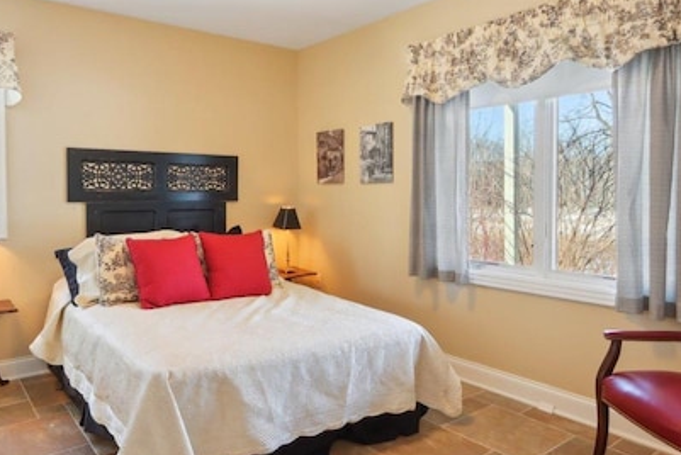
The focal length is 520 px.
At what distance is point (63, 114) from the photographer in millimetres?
3500

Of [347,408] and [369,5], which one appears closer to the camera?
[347,408]

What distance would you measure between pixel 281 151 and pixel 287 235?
30.1 inches

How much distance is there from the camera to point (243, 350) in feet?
7.56

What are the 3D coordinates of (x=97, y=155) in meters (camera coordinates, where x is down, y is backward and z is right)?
(-0.53, -3.65, -1.76)

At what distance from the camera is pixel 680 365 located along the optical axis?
8.63 feet

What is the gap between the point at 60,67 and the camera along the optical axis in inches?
136

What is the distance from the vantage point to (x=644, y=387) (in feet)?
7.45

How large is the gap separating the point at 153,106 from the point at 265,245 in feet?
4.69

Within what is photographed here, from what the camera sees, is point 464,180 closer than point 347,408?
No

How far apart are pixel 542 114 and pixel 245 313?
2099 millimetres

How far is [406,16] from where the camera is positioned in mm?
3709

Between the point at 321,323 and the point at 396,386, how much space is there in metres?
0.48

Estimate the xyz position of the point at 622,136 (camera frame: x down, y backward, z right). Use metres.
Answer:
(-0.46, -2.64, 1.40)

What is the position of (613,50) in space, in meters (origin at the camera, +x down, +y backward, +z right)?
(-0.88, -2.58, 1.35)

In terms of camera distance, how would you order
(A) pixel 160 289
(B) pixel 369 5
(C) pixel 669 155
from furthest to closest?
(B) pixel 369 5, (A) pixel 160 289, (C) pixel 669 155

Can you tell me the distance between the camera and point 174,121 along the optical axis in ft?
13.2

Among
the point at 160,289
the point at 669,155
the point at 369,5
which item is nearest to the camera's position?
the point at 669,155

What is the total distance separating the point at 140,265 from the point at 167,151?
1244 millimetres

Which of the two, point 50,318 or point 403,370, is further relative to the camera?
point 50,318

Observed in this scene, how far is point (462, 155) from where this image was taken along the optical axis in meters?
3.37

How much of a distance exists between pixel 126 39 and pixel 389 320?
2810mm

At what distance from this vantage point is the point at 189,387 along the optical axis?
2051mm
